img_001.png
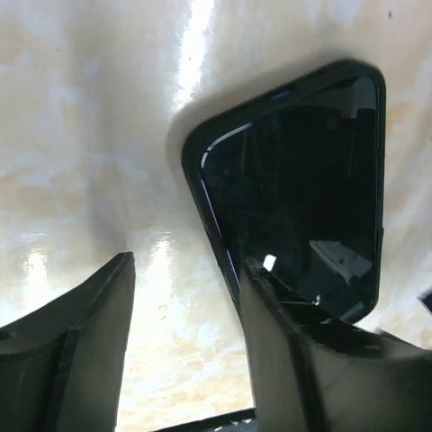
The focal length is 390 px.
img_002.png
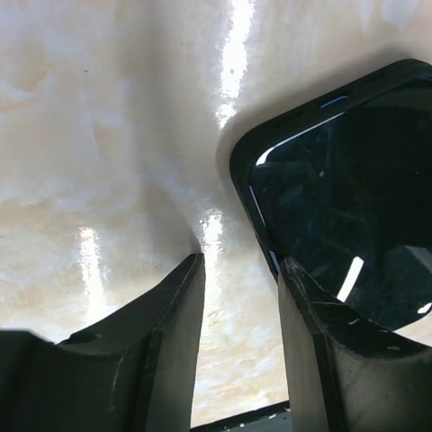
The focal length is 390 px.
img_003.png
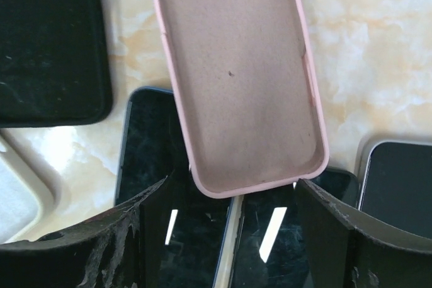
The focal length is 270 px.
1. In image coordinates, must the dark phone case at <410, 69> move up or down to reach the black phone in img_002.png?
down
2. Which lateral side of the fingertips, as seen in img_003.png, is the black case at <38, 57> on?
left
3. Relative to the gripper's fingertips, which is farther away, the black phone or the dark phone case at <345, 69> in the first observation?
dark phone case
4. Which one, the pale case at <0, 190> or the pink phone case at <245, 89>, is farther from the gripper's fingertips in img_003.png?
pale case
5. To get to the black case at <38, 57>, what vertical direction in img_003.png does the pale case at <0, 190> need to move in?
up
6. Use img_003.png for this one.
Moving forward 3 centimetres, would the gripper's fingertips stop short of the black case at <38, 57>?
Yes
